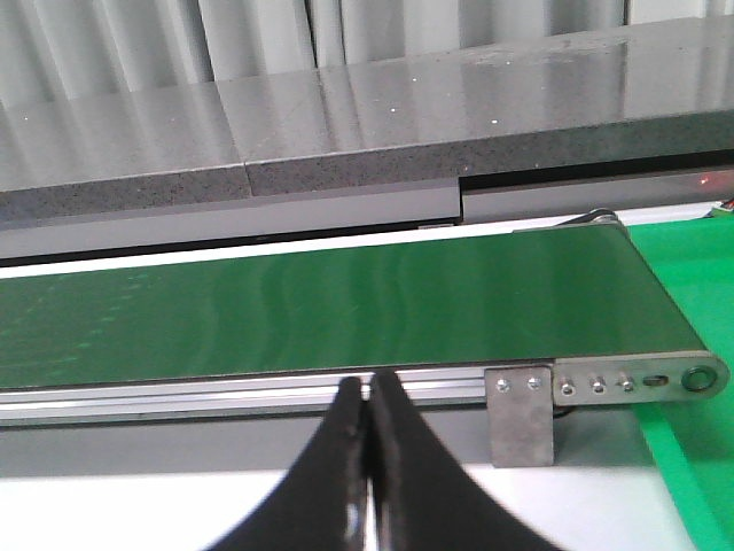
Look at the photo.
(1) Would you say the surface at x=351, y=318 sits under 450 millimeters away from the camera? Return a boolean.
Solution: True
(2) Along the viewing direction, how far away is the surface at x=555, y=158 in mm?
Solution: 562
(3) Judging by depth only, is the surface at x=702, y=173 nearer to the viewer than the surface at x=680, y=268? Return a boolean.
Solution: False
(4) how far away is the surface at x=458, y=145 from the camera in this shot
(in mm)
Solution: 566
